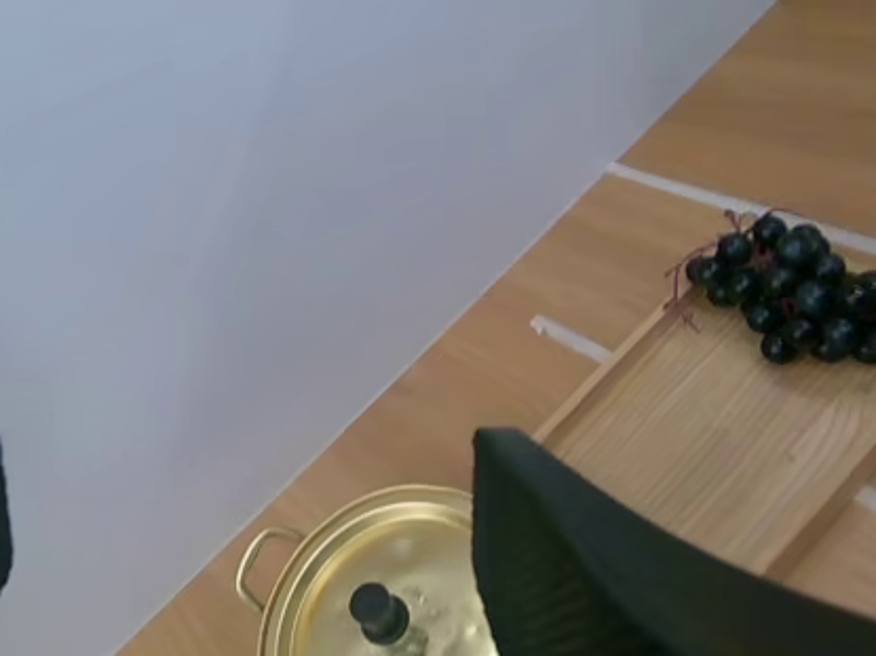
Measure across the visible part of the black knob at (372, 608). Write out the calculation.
Physical span ≈ 3.5 cm
Edge pixels: (354, 590), (400, 636)
Apparent span = √((400 - 354)² + (636 - 590)²) = 65 px
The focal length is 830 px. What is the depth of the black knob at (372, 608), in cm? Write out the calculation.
Depth = focal length · physical span / apparent span = 830 · 3.5 / 65 = 44.7 cm
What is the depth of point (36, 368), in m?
0.506
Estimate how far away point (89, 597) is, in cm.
59.0
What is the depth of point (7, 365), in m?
0.495
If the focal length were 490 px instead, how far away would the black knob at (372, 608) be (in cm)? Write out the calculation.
Depth = focal length · physical span / apparent span = 490 · 3.5 / 65 = 26.4 cm
